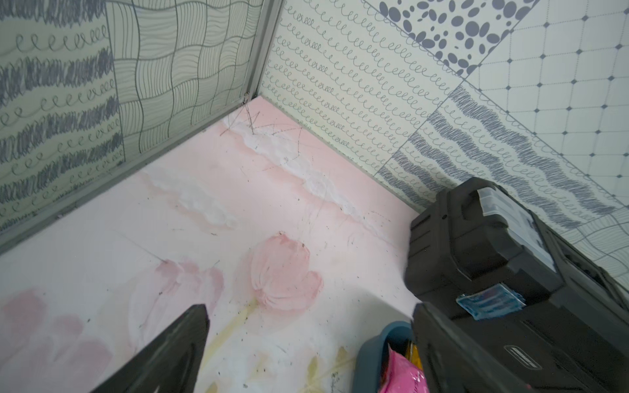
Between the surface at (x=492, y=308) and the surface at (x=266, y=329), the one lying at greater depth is the surface at (x=492, y=308).
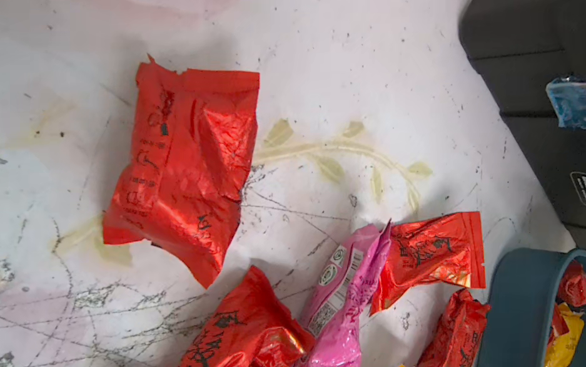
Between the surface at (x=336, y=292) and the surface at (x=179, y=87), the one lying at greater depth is the surface at (x=336, y=292).
